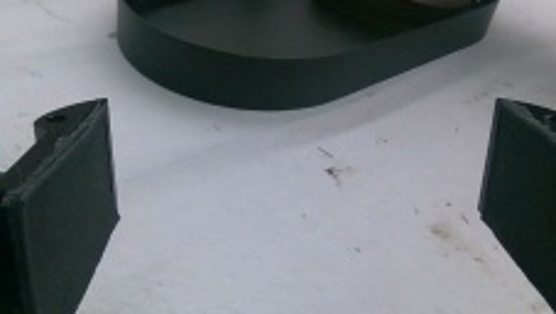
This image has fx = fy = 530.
From where the picture was taken, the surface at (461,239) is about 222 mm away.
From where the picture was taken, the surface at (28,273) is about 70 mm away.
From where the picture was taken, the surface at (94,204) is about 93 mm away.
From where the picture was taken, the surface at (469,261) is about 213 mm away.
From where the picture was taken, the surface at (415,300) is about 193 mm away.
From where the picture was taken, the surface at (390,190) is about 237 mm away.
